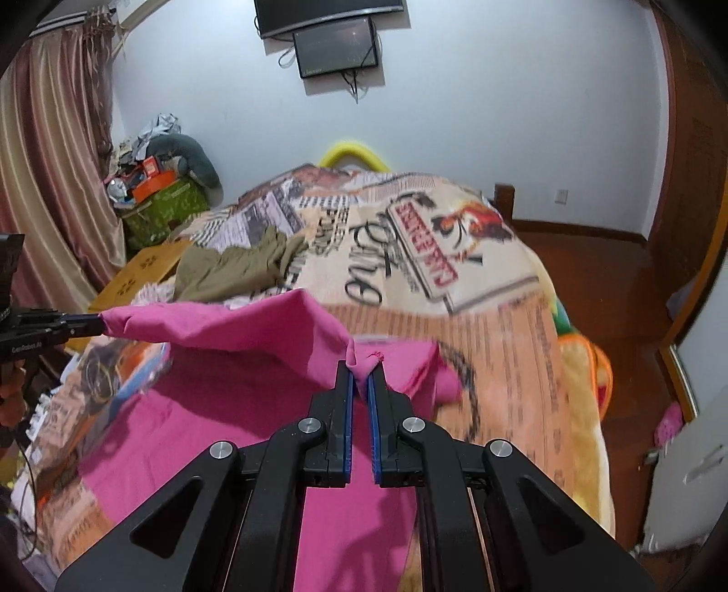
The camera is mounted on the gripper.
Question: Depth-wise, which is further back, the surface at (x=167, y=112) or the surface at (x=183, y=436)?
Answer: The surface at (x=167, y=112)

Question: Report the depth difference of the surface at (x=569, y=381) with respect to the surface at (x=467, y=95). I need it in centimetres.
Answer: Around -80.2 centimetres

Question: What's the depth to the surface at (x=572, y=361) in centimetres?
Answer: Around 24.6 centimetres

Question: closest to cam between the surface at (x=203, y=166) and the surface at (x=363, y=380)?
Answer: The surface at (x=363, y=380)

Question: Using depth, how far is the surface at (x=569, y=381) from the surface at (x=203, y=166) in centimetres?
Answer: Around 188.5 centimetres

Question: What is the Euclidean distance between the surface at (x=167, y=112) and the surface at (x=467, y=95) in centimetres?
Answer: Around 183.1 centimetres

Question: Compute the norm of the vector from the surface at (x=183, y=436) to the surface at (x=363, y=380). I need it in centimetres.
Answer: Around 20.2 centimetres

